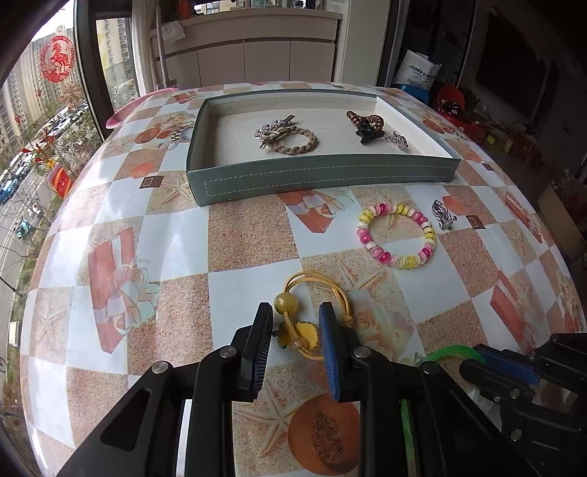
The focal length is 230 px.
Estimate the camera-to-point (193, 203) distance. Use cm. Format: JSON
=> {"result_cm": 18.1}
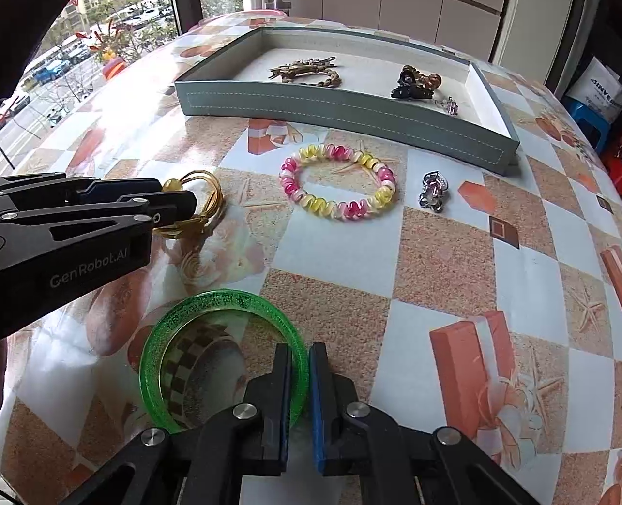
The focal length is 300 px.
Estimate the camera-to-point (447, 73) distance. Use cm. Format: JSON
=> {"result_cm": 31.5}
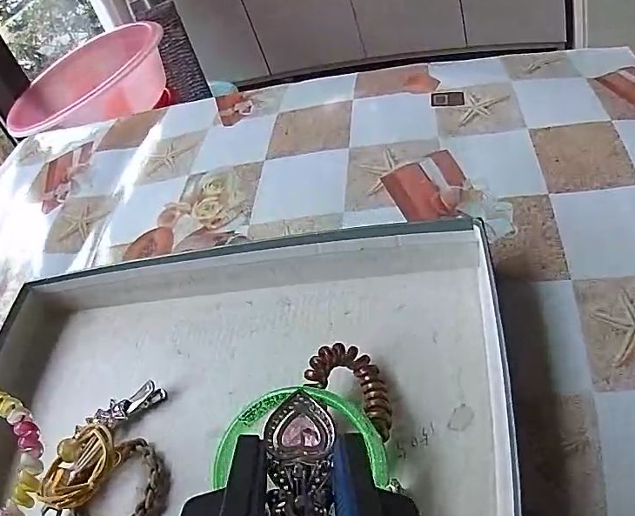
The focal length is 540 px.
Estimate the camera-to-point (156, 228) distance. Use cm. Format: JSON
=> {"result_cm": 37.8}
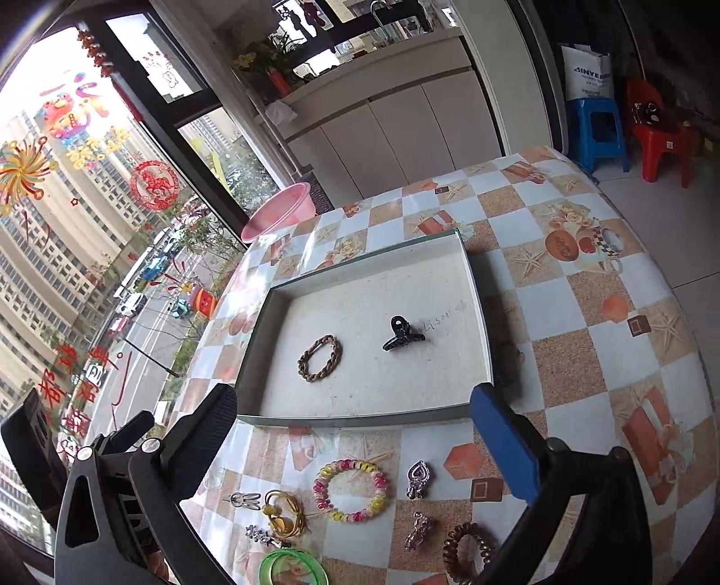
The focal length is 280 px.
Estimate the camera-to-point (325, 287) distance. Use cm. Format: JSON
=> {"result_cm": 40.7}
